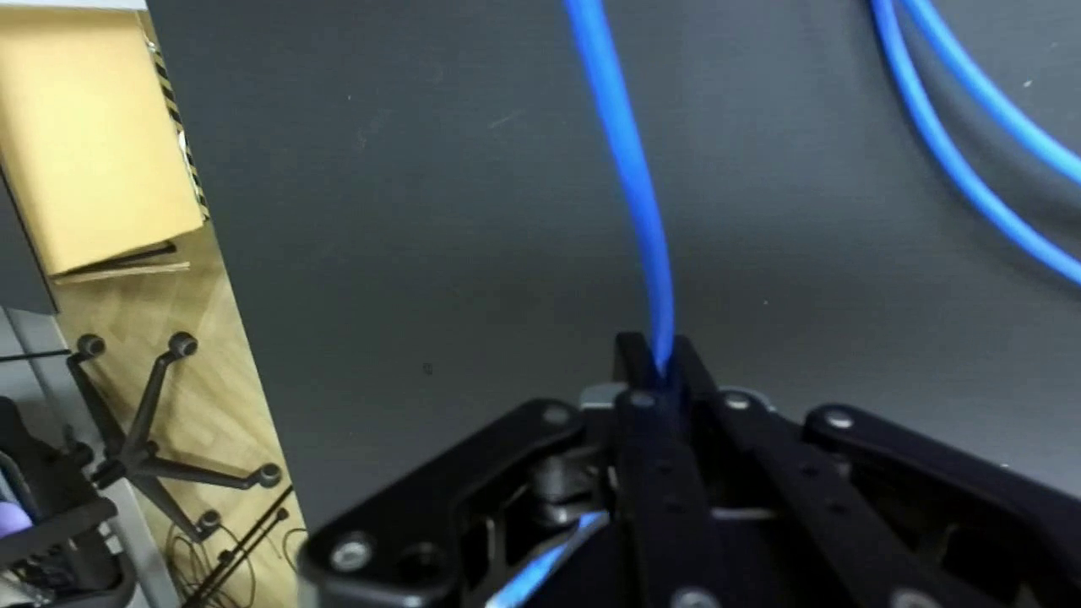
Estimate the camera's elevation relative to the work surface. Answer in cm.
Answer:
It's 25.4 centimetres up.
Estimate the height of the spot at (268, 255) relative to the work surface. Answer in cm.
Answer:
Its height is 0.0 centimetres.
